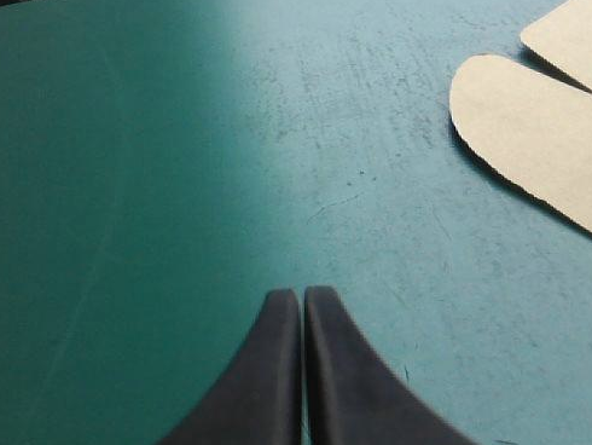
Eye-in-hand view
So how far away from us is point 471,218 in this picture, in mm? 359 millimetres.
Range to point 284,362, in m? 0.090 metres.
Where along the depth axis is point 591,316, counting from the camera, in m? 0.304 metres.
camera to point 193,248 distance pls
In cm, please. 37.7 centimetres.
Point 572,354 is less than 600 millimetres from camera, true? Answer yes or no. Yes.
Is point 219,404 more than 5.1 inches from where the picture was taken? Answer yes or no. No.
